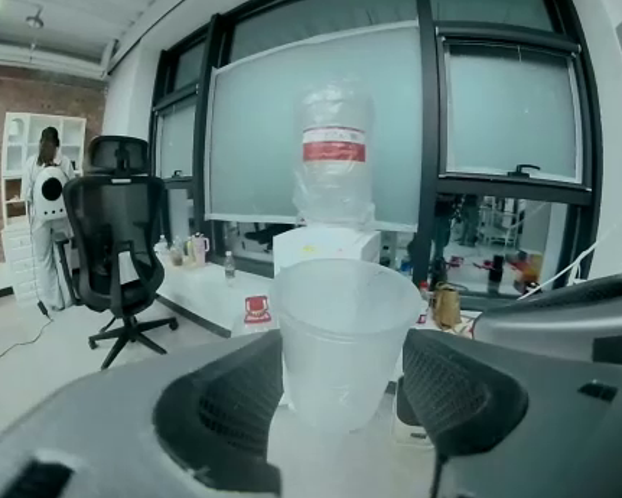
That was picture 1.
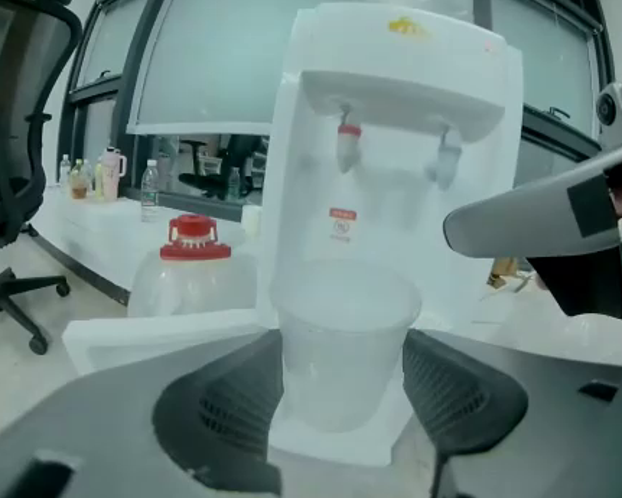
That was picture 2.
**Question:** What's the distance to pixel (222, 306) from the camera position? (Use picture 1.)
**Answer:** 1.39 meters

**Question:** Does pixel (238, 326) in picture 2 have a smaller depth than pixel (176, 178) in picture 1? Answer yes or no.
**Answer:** yes

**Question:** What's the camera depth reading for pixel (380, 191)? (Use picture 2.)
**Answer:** 0.25 meters

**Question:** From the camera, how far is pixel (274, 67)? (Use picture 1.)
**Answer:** 1.21 meters

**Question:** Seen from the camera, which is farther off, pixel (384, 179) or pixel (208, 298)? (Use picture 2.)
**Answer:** pixel (208, 298)

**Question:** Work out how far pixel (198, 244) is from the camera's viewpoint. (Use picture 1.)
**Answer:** 1.63 meters

